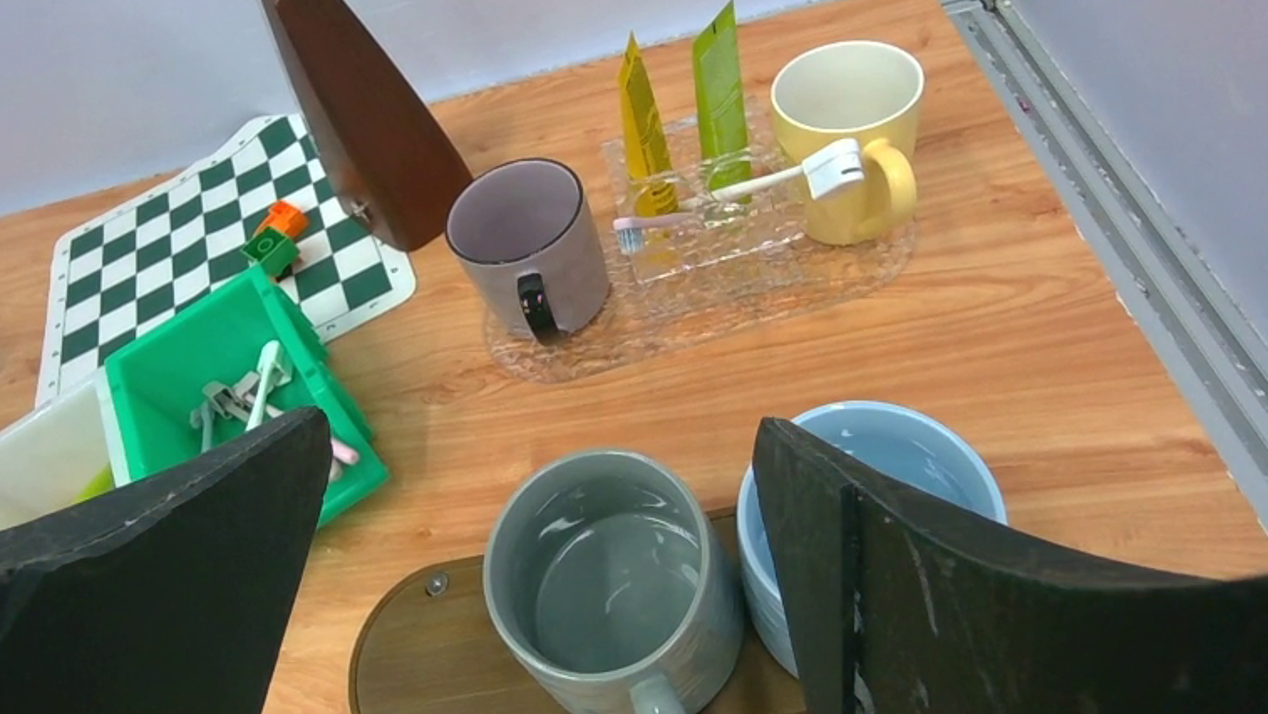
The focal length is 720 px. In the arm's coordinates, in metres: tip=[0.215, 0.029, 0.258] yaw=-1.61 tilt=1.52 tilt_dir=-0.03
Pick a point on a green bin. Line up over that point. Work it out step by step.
Green bin: pixel (201, 347)
Where the gripper would land: (694, 680)
Gap right in the picture ≈ -0.314 m
Gap up in the picture ≈ 0.220 m
Picture right, in the arm's axes = (cos(yaw), sin(yaw)) = (cos(-1.61), sin(-1.61)) = (-0.039, -0.999)
Picture up, in the arm's axes = (-sin(yaw), cos(yaw)) = (0.999, -0.039)
Move = gap right × picture right + gap up × picture up = -0.314 × (-0.039, -0.999) + 0.220 × (0.999, -0.039) = (0.232, 0.305) m
Goal = tip + move = (0.215, 0.029) + (0.232, 0.305) = (0.447, 0.334) m
Length of the move = √(0.232² + 0.305²) = 0.383 m
Lined up to begin with (within 0.02 m)? 0.383 ≥ 0.02, so no
